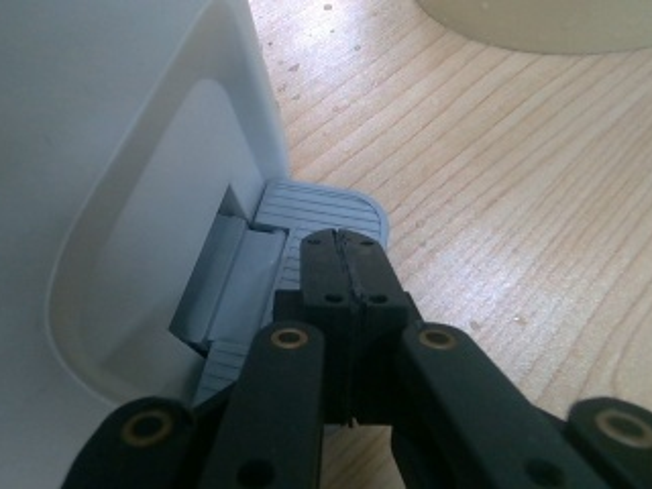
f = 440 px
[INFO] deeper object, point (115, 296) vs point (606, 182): point (606, 182)
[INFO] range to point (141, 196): 78 mm
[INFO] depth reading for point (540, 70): 160 mm
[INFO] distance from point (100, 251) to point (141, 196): 13 mm
